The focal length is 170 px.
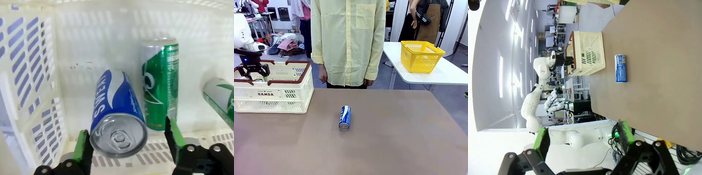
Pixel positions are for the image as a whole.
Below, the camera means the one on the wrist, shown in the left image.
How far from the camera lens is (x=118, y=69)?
260 millimetres

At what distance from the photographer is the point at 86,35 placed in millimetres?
240

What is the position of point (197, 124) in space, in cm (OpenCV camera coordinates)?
(15.8, 7.4, 30.2)

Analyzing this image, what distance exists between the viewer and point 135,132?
14.4cm

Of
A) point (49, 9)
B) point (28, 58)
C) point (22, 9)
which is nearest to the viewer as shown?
point (22, 9)

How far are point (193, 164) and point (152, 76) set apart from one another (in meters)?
0.136

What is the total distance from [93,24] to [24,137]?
176 mm

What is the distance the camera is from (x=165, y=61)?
7.76 inches

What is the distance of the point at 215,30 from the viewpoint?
235mm

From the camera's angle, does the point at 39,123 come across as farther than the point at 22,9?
Yes

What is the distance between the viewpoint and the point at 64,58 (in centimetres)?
25.2

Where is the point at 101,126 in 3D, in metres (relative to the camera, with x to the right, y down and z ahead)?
(-0.013, 0.033, 0.141)

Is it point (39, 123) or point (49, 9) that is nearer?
point (39, 123)

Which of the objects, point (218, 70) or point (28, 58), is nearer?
point (28, 58)

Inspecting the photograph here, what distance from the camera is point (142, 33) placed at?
0.240 meters

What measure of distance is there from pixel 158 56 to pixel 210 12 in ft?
0.432

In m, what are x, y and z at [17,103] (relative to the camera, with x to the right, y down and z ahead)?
(-0.094, 0.015, 0.142)

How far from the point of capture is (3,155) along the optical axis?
0.108 m

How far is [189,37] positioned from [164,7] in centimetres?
6.2

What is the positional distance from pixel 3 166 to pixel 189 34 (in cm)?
28.4

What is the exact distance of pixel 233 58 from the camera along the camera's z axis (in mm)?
252

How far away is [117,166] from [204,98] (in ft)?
0.621

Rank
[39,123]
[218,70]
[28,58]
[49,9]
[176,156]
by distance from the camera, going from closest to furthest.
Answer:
[176,156] → [28,58] → [39,123] → [49,9] → [218,70]
